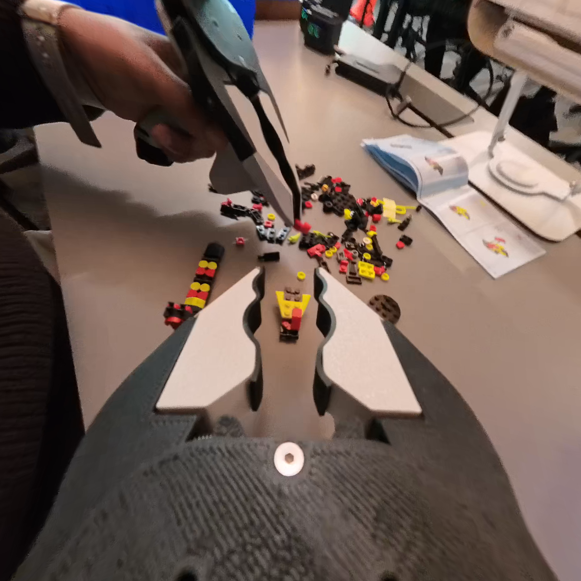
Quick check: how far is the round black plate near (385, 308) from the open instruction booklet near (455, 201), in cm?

Roughly 21.8 centimeters.

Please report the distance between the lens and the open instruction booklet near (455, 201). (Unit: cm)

Roughly 33.4 centimeters.

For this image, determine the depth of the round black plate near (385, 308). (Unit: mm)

Roughly 235 millimeters.

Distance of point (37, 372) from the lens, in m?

Roughly 0.147 meters.

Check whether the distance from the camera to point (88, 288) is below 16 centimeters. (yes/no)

No.

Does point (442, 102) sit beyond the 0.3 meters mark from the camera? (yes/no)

Yes.

